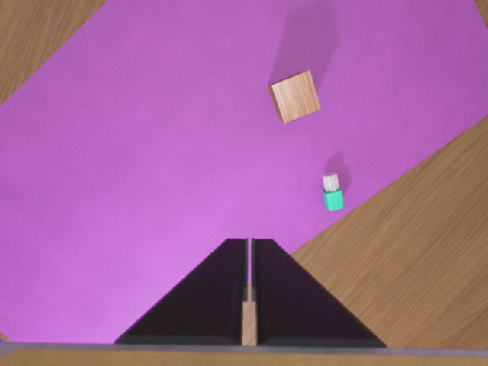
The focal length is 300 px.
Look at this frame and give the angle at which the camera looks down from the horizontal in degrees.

72

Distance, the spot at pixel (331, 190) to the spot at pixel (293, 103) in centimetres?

9.0

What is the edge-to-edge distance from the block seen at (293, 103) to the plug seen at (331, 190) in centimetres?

6.2

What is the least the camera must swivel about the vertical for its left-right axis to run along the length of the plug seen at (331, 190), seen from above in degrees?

76

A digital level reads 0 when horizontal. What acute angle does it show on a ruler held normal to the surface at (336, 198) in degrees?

90

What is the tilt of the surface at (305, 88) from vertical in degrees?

90

